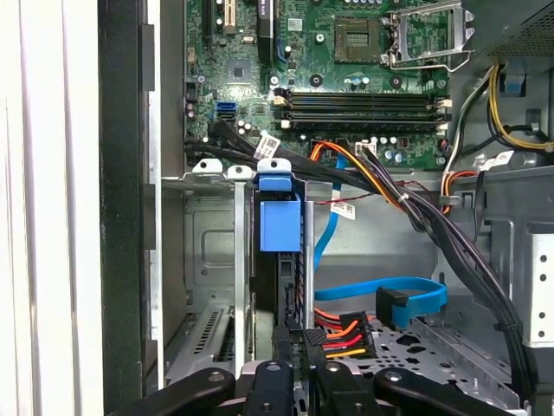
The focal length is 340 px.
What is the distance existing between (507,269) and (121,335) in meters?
0.256

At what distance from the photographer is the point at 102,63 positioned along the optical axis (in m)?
0.157

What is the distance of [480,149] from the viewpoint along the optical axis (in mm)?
334

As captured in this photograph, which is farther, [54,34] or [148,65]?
[54,34]

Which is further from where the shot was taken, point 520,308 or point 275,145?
point 275,145

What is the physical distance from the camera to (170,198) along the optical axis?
271 mm

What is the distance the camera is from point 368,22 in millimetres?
317

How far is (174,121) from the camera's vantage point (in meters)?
0.277

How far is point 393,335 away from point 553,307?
0.146 m

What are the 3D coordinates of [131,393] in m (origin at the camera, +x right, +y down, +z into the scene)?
(-0.069, 0.086, 0.162)

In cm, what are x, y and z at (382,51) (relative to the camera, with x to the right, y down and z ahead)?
(10.0, -15.1, 31.9)

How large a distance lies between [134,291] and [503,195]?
25.4 centimetres

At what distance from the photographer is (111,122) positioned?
0.158 meters

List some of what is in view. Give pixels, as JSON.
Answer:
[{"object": "blue data cable", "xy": [407, 299]}, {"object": "red-orange-yellow power plug", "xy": [342, 333]}]

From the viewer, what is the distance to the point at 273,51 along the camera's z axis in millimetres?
288

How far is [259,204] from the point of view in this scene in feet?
0.594

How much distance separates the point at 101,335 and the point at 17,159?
0.864ft

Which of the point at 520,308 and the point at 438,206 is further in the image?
the point at 438,206
